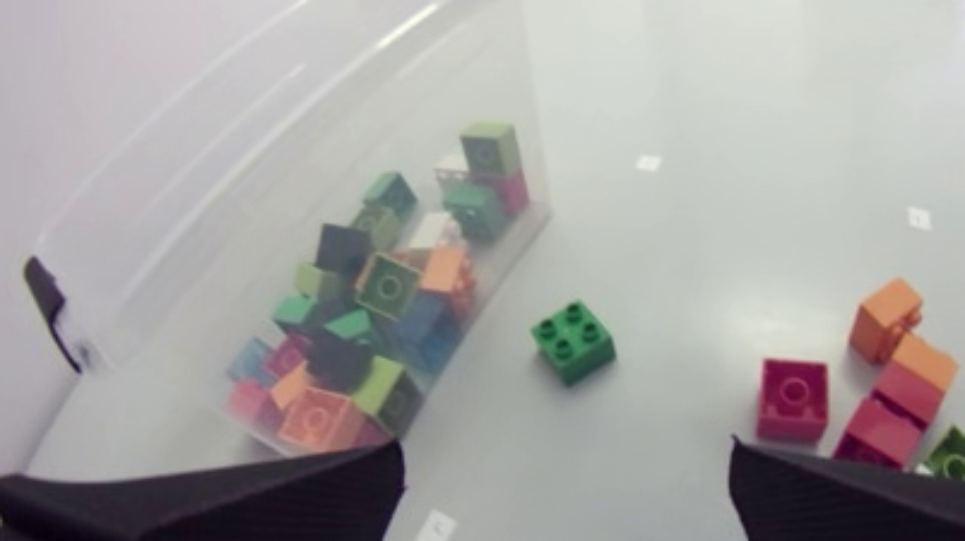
Measured across, the green brick seen at <573, 340> comes to 3.2 cm.
